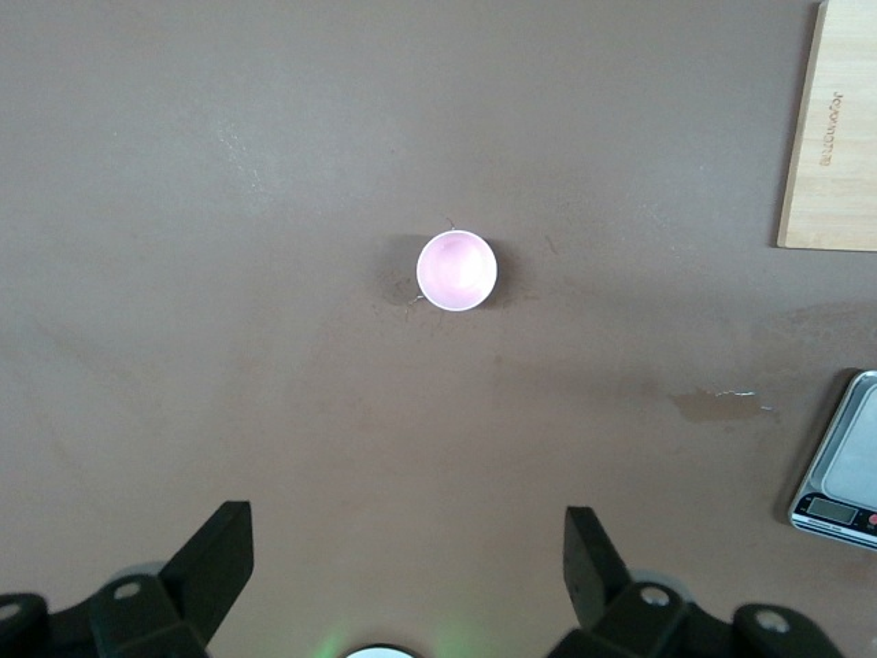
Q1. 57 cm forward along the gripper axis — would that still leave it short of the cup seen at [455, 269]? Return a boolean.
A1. False

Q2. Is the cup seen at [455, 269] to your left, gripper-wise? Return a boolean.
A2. False

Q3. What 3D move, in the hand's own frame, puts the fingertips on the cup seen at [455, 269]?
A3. Right: 2.3 cm, up: 9.6 cm, forward: 40.3 cm

